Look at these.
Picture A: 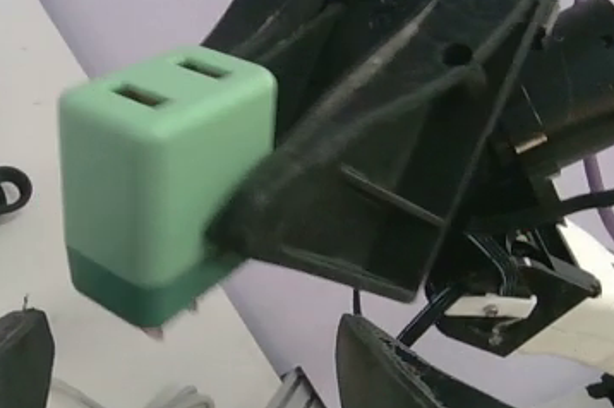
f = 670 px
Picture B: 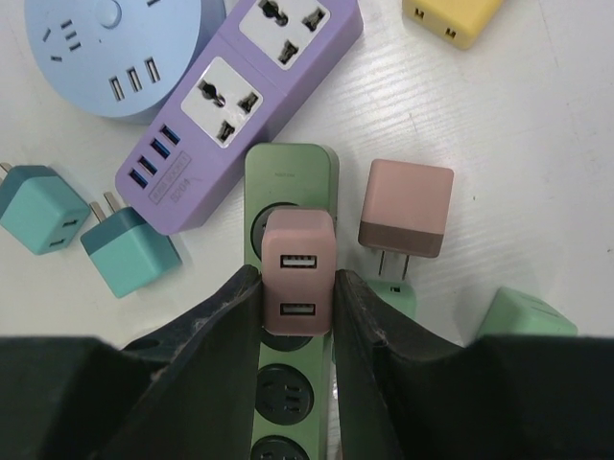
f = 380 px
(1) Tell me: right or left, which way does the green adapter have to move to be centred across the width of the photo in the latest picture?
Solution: Right
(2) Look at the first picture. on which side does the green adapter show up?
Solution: Left
